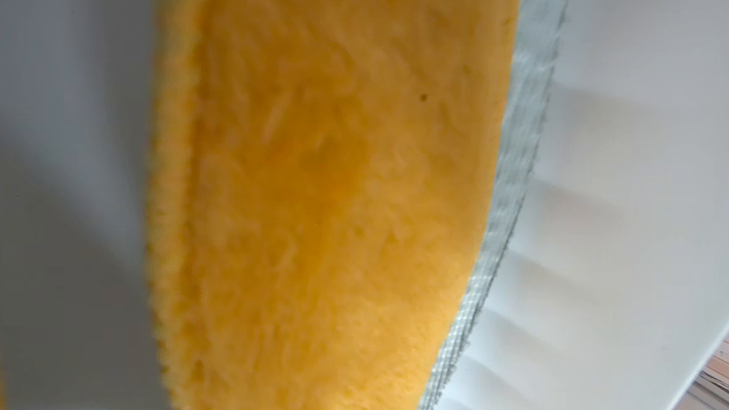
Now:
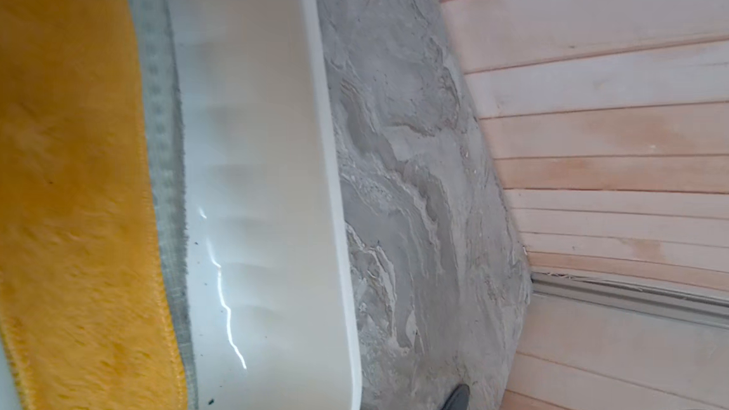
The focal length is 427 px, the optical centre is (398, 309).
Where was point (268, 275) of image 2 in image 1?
out of view
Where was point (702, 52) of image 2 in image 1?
out of view
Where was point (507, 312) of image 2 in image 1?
hidden
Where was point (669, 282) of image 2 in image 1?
out of view
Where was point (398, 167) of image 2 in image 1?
hidden
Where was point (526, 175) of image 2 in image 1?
hidden
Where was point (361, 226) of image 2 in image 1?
hidden
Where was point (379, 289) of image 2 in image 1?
hidden
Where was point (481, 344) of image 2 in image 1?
out of view
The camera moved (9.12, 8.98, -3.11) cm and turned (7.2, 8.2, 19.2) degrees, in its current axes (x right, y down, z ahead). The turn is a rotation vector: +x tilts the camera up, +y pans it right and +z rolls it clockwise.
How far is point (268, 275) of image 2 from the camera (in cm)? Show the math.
Same point in image 1: out of view, so can't triangulate
Depth ~ 20.6 cm
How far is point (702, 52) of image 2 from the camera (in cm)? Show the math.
Same point in image 1: out of view, so can't triangulate
Depth ~ 34.7 cm
